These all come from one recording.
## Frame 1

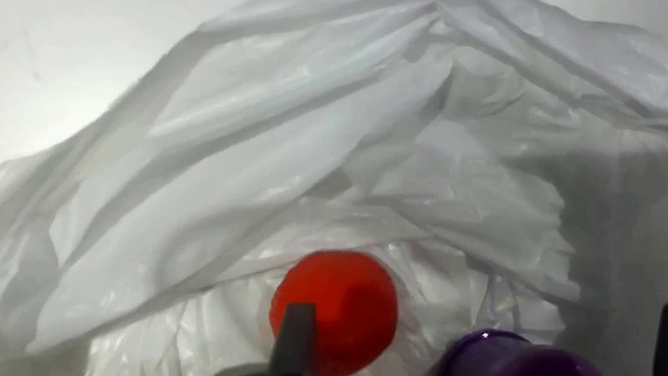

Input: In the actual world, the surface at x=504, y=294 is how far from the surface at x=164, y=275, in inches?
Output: 5.0
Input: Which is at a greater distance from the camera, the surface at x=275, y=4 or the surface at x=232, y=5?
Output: surface at x=232, y=5
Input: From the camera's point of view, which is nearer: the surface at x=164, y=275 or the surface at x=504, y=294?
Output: surface at x=164, y=275
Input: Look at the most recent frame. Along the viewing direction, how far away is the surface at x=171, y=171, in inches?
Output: 8.0
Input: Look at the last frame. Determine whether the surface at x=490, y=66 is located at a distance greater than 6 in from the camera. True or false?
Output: true
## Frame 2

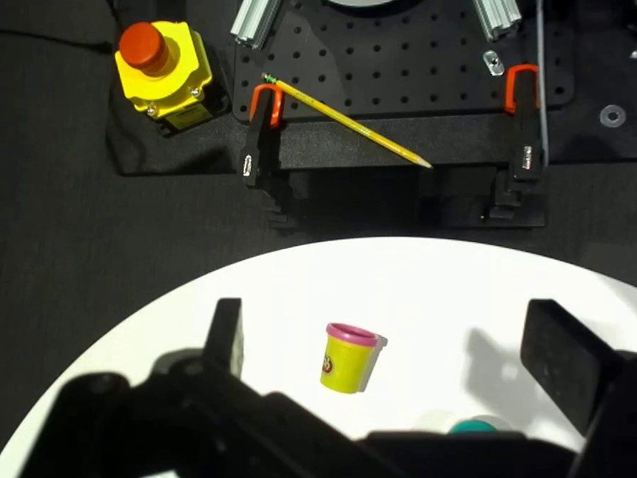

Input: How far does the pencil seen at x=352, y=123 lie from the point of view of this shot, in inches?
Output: 19.0
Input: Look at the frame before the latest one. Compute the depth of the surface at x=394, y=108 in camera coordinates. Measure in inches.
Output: 7.8
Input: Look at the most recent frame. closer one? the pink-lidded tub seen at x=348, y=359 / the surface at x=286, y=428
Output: surface at x=286, y=428
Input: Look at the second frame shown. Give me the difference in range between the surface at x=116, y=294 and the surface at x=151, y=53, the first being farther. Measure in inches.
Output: 36.6
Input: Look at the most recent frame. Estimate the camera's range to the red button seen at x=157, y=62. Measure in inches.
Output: 18.3
